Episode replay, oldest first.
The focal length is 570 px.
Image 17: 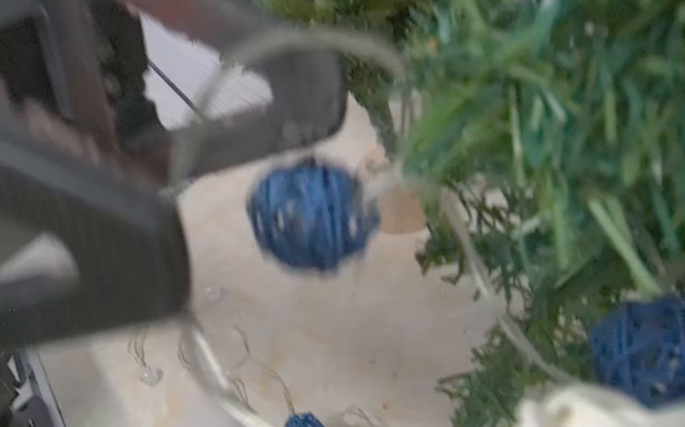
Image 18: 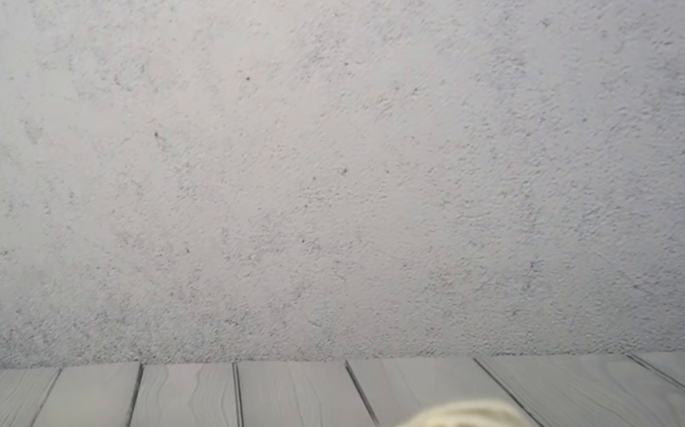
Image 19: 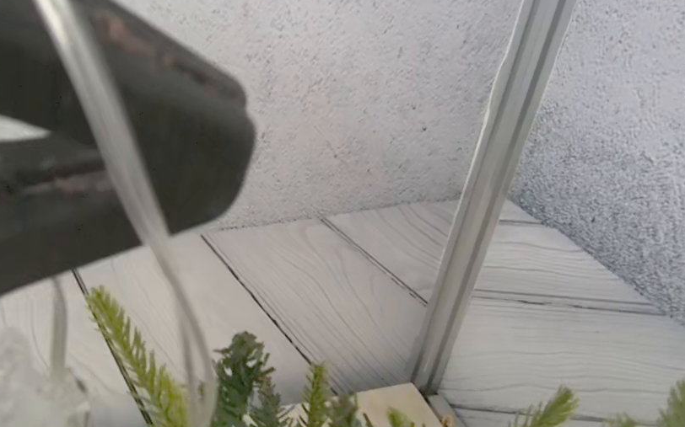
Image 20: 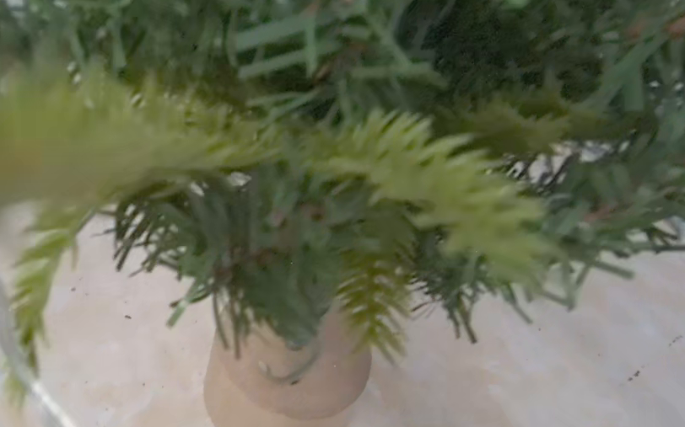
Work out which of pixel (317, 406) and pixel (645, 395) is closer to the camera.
Pixel (317, 406).
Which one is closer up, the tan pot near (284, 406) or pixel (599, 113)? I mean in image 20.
Pixel (599, 113).
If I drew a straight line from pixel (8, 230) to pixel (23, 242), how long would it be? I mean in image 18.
Around 2.2 cm.
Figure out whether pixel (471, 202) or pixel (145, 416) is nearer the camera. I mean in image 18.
Pixel (471, 202).
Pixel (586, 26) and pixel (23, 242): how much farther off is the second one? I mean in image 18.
Around 17.7 cm.
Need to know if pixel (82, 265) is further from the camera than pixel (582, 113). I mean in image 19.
No.
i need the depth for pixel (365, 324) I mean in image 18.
Around 57.0 cm.
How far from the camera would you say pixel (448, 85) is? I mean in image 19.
Around 56.4 cm.
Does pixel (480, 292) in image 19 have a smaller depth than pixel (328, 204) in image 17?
No.
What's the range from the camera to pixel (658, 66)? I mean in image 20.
Around 11.8 cm.
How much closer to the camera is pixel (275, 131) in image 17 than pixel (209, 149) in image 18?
42.0 cm.
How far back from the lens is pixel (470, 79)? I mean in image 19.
Around 57.4 cm.
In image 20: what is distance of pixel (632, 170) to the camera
Around 12.2 cm.
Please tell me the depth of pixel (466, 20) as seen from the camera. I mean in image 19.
Around 54.0 cm.
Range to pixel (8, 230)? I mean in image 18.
Around 61.5 cm.
